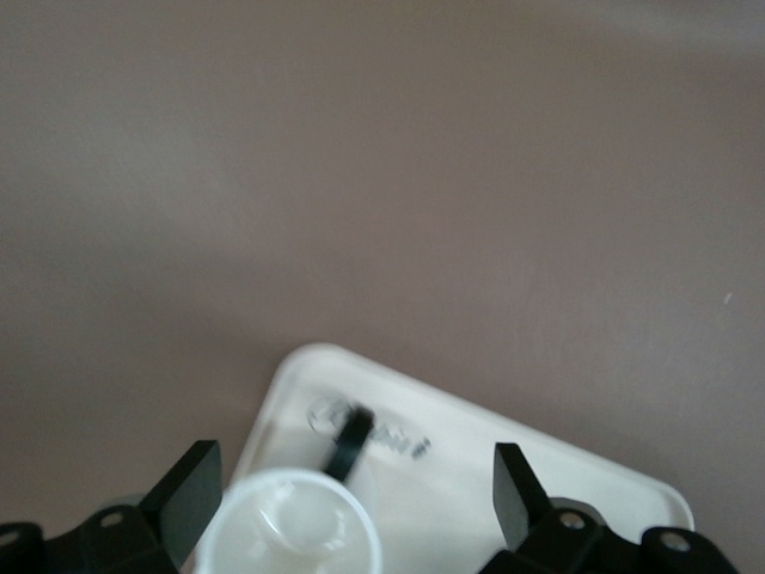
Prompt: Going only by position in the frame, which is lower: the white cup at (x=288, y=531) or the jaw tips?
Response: the white cup at (x=288, y=531)

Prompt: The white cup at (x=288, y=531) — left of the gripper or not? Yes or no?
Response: yes

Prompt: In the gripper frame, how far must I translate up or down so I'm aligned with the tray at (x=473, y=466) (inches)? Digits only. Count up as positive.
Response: -2.8

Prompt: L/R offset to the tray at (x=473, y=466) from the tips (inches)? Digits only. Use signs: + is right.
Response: +2.8

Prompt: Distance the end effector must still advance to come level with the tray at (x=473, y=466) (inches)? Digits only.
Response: 5.9

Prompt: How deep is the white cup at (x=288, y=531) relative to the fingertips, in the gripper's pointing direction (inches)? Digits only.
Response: 5.8

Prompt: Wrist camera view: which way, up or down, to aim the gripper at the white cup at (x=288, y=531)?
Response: down

